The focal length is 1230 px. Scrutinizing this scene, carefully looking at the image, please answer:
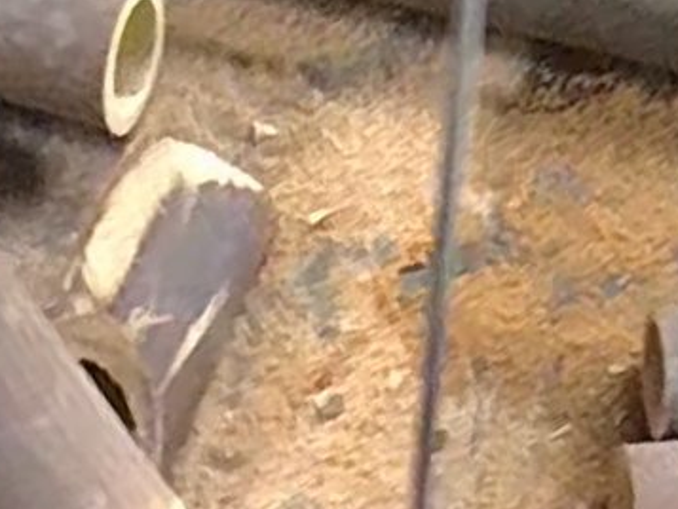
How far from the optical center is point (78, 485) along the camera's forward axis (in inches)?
15.16

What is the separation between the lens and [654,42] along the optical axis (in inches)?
23.20

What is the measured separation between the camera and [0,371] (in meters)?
0.378

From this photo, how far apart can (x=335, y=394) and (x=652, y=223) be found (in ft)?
0.586

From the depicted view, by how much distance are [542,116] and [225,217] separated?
0.177 m

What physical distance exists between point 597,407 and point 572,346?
3.2cm

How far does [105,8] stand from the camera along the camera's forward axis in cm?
58.2

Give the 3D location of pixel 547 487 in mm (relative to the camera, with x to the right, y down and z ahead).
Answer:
(97, 107, 557)

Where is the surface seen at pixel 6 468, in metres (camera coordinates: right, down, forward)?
(-0.102, 0.066, 0.377)

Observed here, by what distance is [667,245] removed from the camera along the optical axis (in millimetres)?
598

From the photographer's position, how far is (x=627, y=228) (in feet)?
1.979

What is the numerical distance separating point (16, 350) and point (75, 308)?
0.161 metres

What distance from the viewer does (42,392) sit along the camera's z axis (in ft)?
1.262

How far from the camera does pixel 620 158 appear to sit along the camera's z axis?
0.620 meters

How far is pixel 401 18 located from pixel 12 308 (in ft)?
1.087

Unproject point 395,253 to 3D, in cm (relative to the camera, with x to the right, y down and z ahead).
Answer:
(2.8, 0.0, 60.3)

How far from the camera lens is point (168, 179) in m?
0.564
